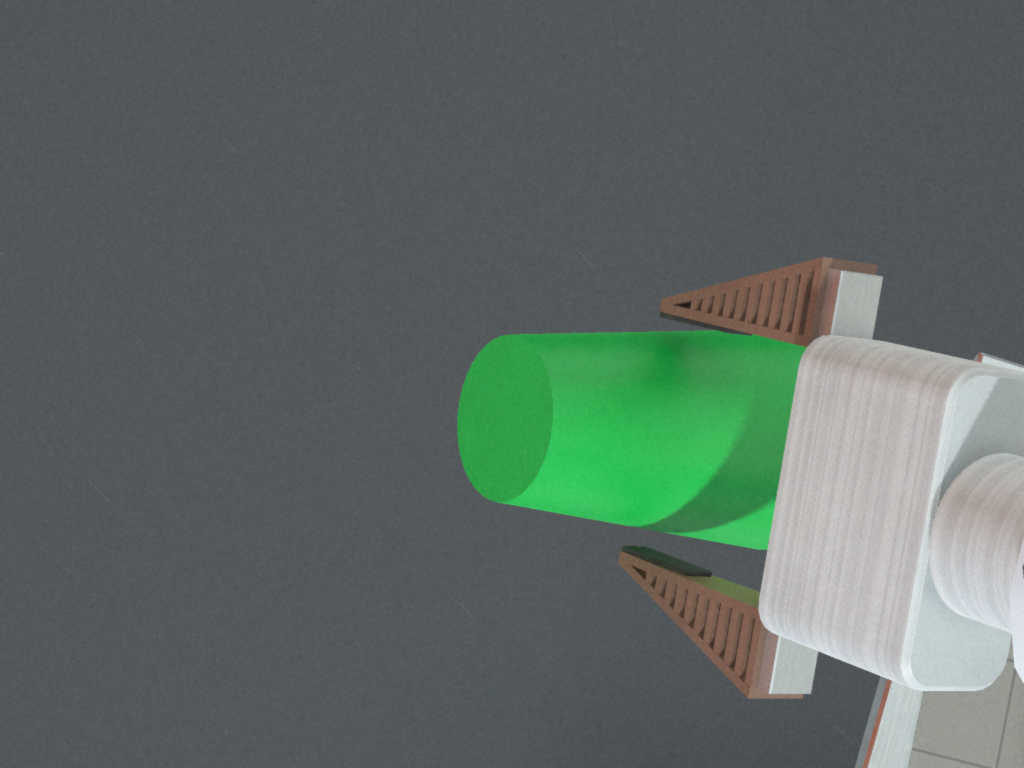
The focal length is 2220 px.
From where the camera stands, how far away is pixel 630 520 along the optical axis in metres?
0.686

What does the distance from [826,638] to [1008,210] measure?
4.038 ft

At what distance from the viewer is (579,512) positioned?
677 mm

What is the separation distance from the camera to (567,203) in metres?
1.763

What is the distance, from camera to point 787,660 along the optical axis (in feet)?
2.066

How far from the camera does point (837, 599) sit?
0.592 metres

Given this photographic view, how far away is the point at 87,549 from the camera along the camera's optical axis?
1680 mm

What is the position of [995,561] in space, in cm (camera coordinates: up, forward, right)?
(-4.4, 54.4, 11.9)

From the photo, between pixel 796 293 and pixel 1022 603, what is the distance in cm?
14.7

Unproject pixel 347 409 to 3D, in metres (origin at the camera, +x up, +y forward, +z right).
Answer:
(-0.020, 1.714, -0.127)

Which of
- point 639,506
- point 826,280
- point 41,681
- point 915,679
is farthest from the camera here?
point 41,681

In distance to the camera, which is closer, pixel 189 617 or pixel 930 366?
pixel 930 366

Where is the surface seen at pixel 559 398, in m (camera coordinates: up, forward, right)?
(-0.004, 0.651, 0.014)

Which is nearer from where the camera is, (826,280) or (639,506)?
(826,280)

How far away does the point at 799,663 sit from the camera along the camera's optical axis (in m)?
0.633

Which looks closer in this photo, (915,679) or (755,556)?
(915,679)

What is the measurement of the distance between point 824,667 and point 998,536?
114.0 centimetres

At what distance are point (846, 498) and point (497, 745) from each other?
1084 mm

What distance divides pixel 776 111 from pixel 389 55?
0.316 m

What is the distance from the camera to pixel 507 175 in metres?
1.769

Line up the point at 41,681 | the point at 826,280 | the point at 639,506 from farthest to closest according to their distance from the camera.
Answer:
the point at 41,681 → the point at 639,506 → the point at 826,280

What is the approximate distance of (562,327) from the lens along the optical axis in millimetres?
1735

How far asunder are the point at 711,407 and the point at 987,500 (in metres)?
0.139
